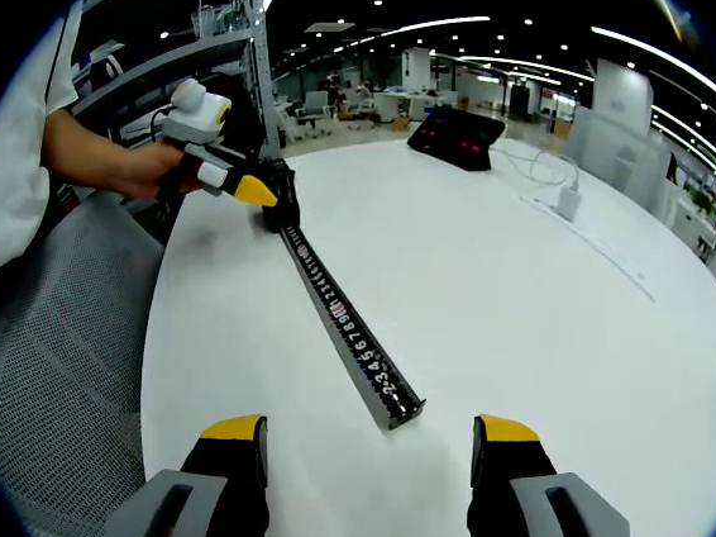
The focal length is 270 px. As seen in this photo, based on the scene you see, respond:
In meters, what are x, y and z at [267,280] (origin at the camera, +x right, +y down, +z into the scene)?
(-0.088, 0.011, 0.250)

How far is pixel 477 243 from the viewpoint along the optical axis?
0.284 metres

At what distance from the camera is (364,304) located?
0.727 feet

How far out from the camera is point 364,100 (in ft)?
12.820

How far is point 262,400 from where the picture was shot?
0.512 ft

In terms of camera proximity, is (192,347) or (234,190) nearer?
(192,347)

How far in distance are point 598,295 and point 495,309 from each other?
0.502 ft

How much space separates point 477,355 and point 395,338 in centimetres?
6.4

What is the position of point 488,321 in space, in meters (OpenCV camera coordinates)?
(0.108, 0.043, 0.200)

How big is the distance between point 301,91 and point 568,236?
5.652 m

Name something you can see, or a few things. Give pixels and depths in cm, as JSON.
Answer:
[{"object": "black tape measure case", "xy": [283, 202], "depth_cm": 31.4}]

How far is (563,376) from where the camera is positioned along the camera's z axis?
15.0 cm

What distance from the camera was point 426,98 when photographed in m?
3.371

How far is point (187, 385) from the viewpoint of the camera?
6.32 inches

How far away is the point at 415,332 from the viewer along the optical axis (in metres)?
0.196

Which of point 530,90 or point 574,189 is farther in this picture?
point 530,90

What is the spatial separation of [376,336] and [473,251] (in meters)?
0.154

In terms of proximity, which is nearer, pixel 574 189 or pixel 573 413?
pixel 573 413
